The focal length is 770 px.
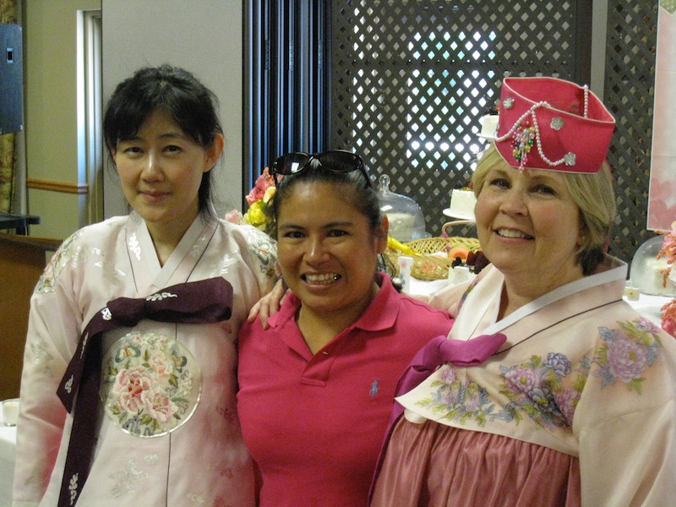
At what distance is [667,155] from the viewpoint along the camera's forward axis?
9.53 feet

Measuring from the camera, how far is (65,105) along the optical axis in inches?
257

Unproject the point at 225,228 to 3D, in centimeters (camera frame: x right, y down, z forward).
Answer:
(-23, -5, 159)

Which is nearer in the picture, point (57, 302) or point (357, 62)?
point (57, 302)

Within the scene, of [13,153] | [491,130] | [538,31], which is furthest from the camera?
[13,153]

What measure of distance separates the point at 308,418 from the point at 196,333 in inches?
11.4

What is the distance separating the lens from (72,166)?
21.5 feet

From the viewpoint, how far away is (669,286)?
285cm

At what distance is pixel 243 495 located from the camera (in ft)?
4.81

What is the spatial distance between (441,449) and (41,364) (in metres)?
0.80

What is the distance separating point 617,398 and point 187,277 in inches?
32.5

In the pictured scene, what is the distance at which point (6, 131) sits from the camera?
150 inches

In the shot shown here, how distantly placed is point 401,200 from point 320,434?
275 centimetres

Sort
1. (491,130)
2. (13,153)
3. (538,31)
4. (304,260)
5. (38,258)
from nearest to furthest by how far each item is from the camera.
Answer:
1. (304,260)
2. (491,130)
3. (38,258)
4. (538,31)
5. (13,153)

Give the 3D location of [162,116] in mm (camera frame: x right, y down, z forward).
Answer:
(-326, -255, 1424)

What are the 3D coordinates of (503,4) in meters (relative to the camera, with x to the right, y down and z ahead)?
(0.95, -1.42, 4.39)

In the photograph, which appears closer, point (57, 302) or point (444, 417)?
point (444, 417)

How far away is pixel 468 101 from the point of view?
491cm

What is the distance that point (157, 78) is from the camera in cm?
144

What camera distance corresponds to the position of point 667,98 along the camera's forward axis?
9.60ft

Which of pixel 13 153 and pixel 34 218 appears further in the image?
pixel 13 153

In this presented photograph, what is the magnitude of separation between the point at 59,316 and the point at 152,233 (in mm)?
237

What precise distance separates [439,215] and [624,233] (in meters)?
1.12
